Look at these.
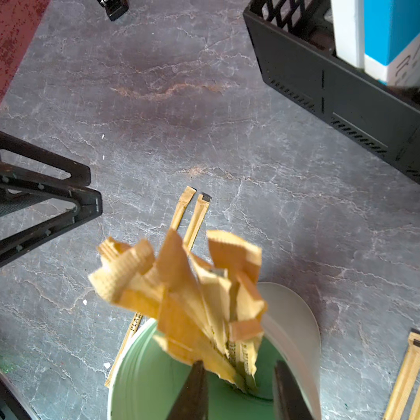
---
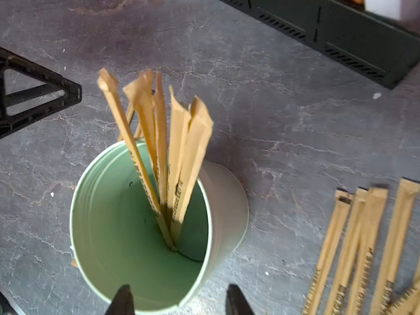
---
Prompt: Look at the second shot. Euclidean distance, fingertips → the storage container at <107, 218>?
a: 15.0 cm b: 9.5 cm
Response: a

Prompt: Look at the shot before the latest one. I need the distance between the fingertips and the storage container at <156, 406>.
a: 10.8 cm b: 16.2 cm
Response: a

